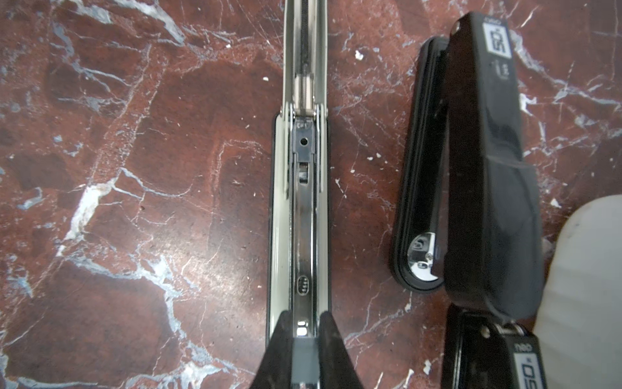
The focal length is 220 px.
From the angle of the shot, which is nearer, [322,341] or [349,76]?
[322,341]

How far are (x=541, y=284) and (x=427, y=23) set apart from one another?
0.525 feet

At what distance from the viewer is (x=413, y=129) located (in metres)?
0.144

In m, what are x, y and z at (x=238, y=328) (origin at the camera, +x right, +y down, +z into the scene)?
(-0.041, 0.079, 0.141)

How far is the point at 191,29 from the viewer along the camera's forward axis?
0.463 ft

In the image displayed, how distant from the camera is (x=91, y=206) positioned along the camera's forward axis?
136 millimetres

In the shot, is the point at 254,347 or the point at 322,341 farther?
the point at 254,347

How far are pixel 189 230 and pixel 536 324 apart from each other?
0.238 meters

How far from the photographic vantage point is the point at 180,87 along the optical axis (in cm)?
14.0

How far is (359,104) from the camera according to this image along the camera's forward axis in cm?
14.8

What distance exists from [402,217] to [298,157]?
79 millimetres

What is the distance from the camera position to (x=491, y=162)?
96mm

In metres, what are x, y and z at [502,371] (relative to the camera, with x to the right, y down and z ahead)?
(0.108, 0.088, 0.118)

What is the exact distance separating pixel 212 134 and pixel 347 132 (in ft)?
0.291

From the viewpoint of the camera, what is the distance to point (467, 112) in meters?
0.111

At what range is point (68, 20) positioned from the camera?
0.447ft

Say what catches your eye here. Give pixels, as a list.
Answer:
- staples (305,352)
- open stapler (305,202)
